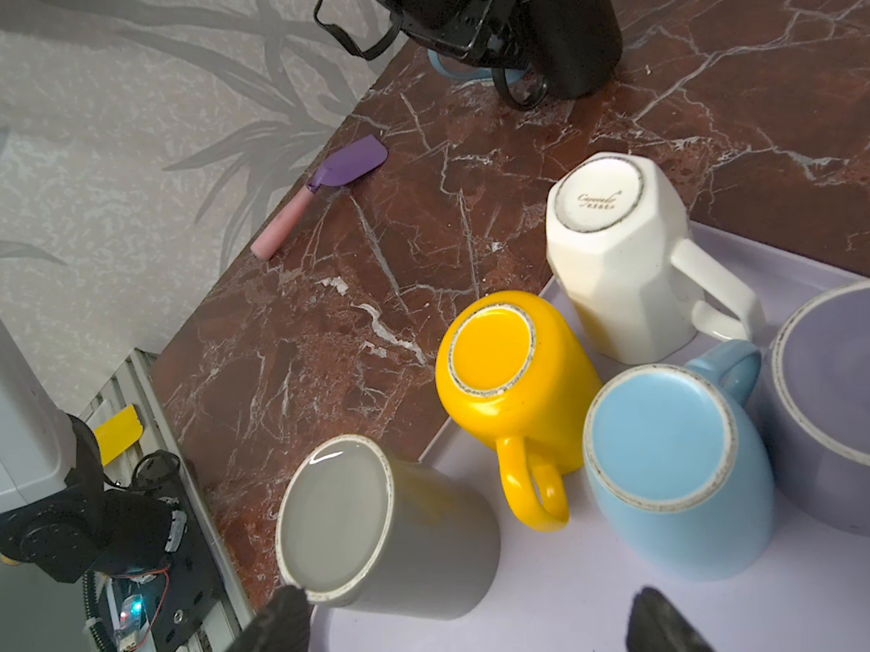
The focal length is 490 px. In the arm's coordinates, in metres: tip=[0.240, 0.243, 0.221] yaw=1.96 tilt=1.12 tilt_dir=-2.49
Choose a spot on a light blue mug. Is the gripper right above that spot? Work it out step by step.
Light blue mug: at (677, 466)
Going straight down, the gripper lands at: (653, 646)
Error right in the picture ≈ 0.038 m
Error up in the picture ≈ 0.051 m
Picture right, in the arm's axes = (cos(yaw), sin(yaw)) = (cos(1.96), sin(1.96)) = (-0.379, 0.925)
Picture up, in the arm's axes = (-sin(yaw), cos(yaw)) = (-0.925, -0.379)
Move = error right · picture right + error up · picture up = 0.038 · (-0.379, 0.925) + 0.051 · (-0.925, -0.379) = (-0.062, 0.016) m
New position = tip + move = (0.240, 0.243) + (-0.062, 0.016) = (0.178, 0.259) m
Distance to move = √((-0.062)² + 0.016²) = 0.064 m
Lined up (within 0.02 m)? 0.064 ≥ 0.02, so no
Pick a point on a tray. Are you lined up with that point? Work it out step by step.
Tray: at (859, 627)
Going straight down, the gripper lands at: (653, 646)
Error right in the picture ≈ 0.090 m
Error up in the picture ≈ 0.004 m
Picture right, in the arm's axes = (cos(yaw), sin(yaw)) = (cos(1.96), sin(1.96)) = (-0.379, 0.925)
Picture up, in the arm's axes = (-sin(yaw), cos(yaw)) = (-0.925, -0.379)
Move = error right · picture right + error up · picture up = 0.090 · (-0.379, 0.925) + 0.004 · (-0.925, -0.379) = (-0.038, 0.082) m
New position = tip + move = (0.240, 0.243) + (-0.038, 0.082) = (0.202, 0.325) m
Distance to move = √((-0.038)² + 0.082²) = 0.090 m
Lined up (within 0.02 m)? 0.090 ≥ 0.02, so no
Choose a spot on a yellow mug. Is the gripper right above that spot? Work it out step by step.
Yellow mug: at (519, 383)
Going straight down, the gripper lands at: (653, 646)
Error right in the picture ≈ -0.024 m
Error up in the picture ≈ 0.103 m
Picture right, in the arm's axes = (cos(yaw), sin(yaw)) = (cos(1.96), sin(1.96)) = (-0.379, 0.925)
Picture up, in the arm's axes = (-sin(yaw), cos(yaw)) = (-0.925, -0.379)
Move = error right · picture right + error up · picture up = -0.024 · (-0.379, 0.925) + 0.103 · (-0.925, -0.379) = (-0.086, -0.061) m
New position = tip + move = (0.240, 0.243) + (-0.086, -0.061) = (0.154, 0.182) m
Distance to move = √((-0.086)² + (-0.061)²) = 0.105 m
Lined up (within 0.02 m)? 0.105 ≥ 0.02, so no
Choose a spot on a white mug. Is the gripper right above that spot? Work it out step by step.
White mug: at (634, 271)
Going straight down, the gripper lands at: (653, 646)
Error right in the picture ≈ 0.040 m (measured in the arm's xy plane; from this camera angle, the point appears left of the landing spot)
Error up in the picture ≈ 0.150 m
Picture right, in the arm's axes = (cos(yaw), sin(yaw)) = (cos(1.96), sin(1.96)) = (-0.379, 0.925)
Picture up, in the arm's axes = (-sin(yaw), cos(yaw)) = (-0.925, -0.379)
Move = error right · picture right + error up · picture up = 0.040 · (-0.379, 0.925) + 0.150 · (-0.925, -0.379) = (-0.154, -0.020) m
New position = tip + move = (0.240, 0.243) + (-0.154, -0.020) = (0.086, 0.223) m
Distance to move = √((-0.154)² + (-0.020)²) = 0.155 m
Lined up (within 0.02 m)? 0.155 ≥ 0.02, so no
